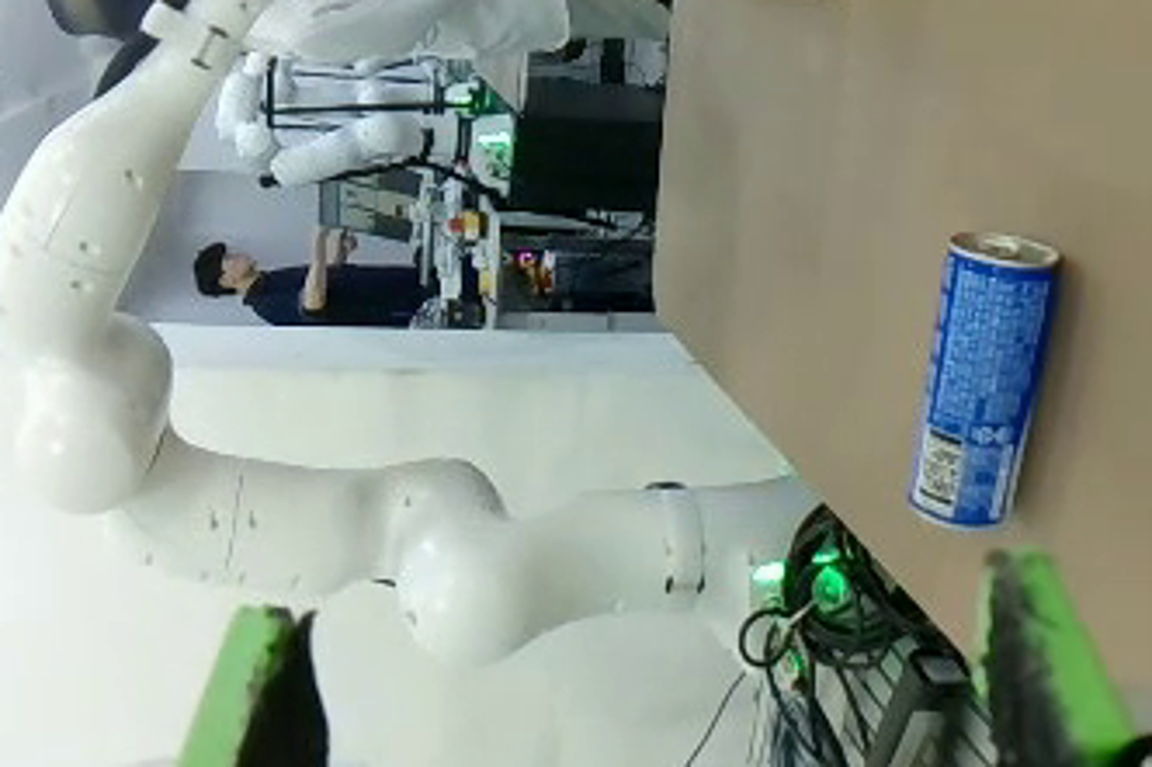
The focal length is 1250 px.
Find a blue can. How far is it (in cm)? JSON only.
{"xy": [997, 286], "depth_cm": 54.1}
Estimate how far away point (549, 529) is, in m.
1.020
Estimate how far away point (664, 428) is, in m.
2.119
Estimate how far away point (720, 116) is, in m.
1.040
